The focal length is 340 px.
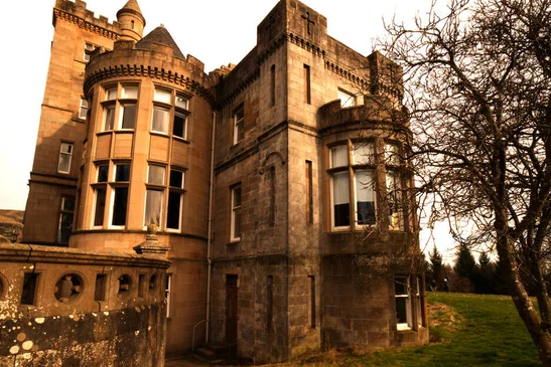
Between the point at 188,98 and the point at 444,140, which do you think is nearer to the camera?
the point at 444,140

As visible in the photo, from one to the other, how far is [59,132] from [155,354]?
17905 mm

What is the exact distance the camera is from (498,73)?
573 cm

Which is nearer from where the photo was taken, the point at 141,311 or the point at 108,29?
the point at 141,311

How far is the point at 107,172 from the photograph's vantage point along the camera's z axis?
13541mm

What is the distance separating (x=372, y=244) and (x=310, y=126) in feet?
14.7

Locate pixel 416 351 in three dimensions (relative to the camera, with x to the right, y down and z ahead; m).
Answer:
(3.96, 4.72, 9.63)

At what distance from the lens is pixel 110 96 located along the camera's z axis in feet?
47.6

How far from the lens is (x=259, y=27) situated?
44.8 feet

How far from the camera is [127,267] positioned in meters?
5.40

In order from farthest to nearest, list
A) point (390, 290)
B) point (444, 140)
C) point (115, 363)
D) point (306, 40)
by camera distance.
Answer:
point (306, 40) > point (390, 290) > point (444, 140) > point (115, 363)

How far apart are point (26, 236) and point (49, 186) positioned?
2.82 metres

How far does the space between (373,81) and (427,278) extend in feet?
108

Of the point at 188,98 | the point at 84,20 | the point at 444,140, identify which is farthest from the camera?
the point at 84,20

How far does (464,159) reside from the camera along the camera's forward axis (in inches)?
208

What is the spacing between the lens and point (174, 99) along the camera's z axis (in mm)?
14713

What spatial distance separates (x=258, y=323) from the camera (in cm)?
1113

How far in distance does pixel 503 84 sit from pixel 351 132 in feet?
19.8

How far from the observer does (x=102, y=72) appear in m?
14.2

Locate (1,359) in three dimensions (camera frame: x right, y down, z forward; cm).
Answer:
(-306, 196, 379)

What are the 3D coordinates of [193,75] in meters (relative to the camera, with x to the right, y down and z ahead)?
(-3.69, -4.87, 15.32)

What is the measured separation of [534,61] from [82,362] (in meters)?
8.24

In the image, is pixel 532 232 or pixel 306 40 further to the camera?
pixel 306 40
